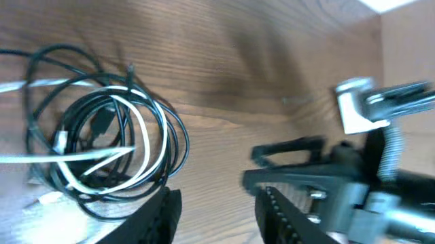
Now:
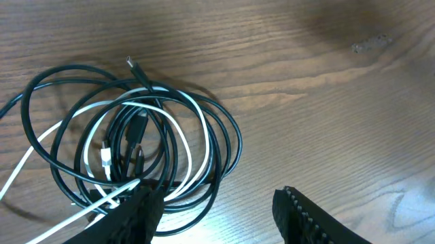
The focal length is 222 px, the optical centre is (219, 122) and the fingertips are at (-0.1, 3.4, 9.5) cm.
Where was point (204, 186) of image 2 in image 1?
[146, 184]
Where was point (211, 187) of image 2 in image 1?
[153, 185]
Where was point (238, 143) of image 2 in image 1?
[185, 152]
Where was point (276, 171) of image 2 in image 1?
[206, 182]
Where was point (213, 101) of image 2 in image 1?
[173, 113]
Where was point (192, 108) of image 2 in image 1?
[158, 115]
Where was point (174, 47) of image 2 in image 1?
[150, 59]
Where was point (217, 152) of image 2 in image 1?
[169, 156]
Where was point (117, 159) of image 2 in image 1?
[75, 139]
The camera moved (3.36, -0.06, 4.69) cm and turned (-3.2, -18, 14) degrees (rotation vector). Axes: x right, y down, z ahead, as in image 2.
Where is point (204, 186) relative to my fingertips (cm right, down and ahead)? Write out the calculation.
Match in image 1: (146, 184)
Lens distortion: small
Without the rotation = (146, 184) rotated by (3.2, 18, -14) degrees = (233, 175)
Shift in x = 233 - 204 = 29 px
Pixels from centre = 233 - 219 = 14 px
Depth = (focal length * move right - pixels from centre * move ahead) / shift = (222 * 3.36 - 14 * 4.69) / 29 = (745.92 - 65.66) / 29 = 680.26 / 29 = 23.5 cm
Right of the camera ~ -1.6 cm
Down from the camera ~ 6.9 cm
Offset = (right, down, depth) - fingertips = (-1.6, 6.9, 23.5) - (-0.1, 3.4, 9.5) = (-1.5, 3.5, 14.0) cm
Between the fingers? no
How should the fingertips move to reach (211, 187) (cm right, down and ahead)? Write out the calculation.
Match in image 1: (153, 185)
Lens distortion: small
Without the rotation = (153, 185) rotated by (3.2, 18, -14) degrees = (239, 175)
Shift in x = 239 - 211 = 28 px
Pixels from centre = 239 - 219 = 20 px
Depth = (focal length * move right - pixels from centre * move ahead) / shift = (222 * 3.36 - 20 * 4.69) / 28 = (745.92 - 93.8) / 28 = 652.12 / 28 = 23.3 cm
Right of the camera = (x - centre x) * depth / focal length = (211 - 219) * 23.3 / 222 = -0.8 cm
Down from the camera = (y - centre y) * depth / focal length = (187 - 122) * 23.3 / 222 = 6.8 cm
Offset = (right, down, depth) - fingertips = (-0.8, 6.8, 23.3) - (-0.1, 3.4, 9.5) = (-0.7, 3.4, 13.8) cm
Between the fingers? no
